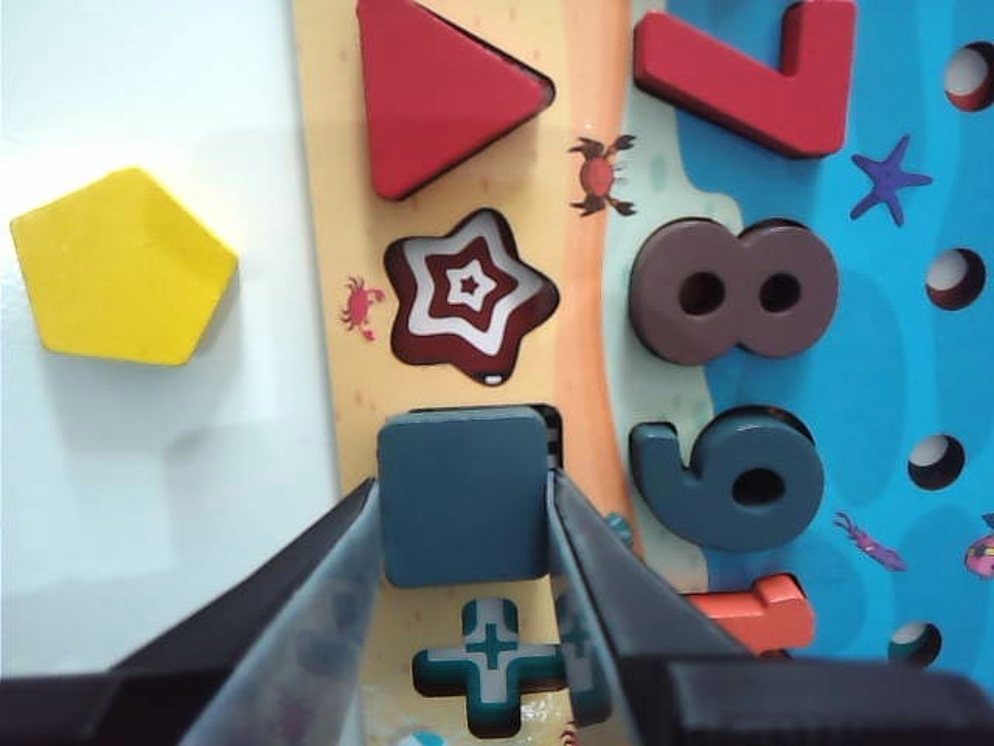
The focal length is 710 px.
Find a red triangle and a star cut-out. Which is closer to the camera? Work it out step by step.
Red triangle: pixel (446, 94), depth ≈ 12.5 cm
Star cut-out: pixel (474, 330), depth ≈ 14.5 cm
Depths: 12.5 < 14.5
Closer to the camera: red triangle
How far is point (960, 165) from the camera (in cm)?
13.8
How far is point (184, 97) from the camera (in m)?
0.13
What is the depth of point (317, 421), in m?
0.14
